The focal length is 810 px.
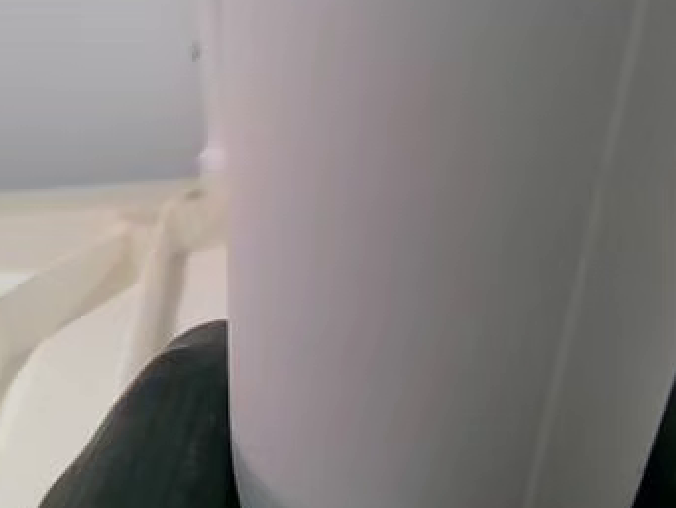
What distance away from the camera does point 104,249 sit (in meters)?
0.468

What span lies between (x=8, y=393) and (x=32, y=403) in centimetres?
1.6

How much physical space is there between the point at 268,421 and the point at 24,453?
266mm

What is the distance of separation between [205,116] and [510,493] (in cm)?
53.2

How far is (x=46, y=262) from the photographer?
47.0 cm

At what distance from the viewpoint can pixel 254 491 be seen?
6.3 cm

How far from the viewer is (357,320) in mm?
54

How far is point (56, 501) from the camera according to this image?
6.0cm

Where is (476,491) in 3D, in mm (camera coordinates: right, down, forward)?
(10, 17, 56)

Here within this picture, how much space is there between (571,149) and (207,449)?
3.6cm

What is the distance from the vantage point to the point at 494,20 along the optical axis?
5.3 centimetres

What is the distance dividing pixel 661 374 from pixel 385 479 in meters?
0.022

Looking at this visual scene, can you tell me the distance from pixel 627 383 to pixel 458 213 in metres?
0.017

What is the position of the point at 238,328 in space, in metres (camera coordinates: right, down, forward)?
(-0.008, 0.006, 0.061)

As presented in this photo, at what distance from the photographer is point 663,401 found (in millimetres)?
61

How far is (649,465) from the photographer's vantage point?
6.4 cm

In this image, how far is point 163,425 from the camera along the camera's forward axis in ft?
0.210

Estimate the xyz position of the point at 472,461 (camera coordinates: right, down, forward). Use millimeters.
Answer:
(9, 14, 55)
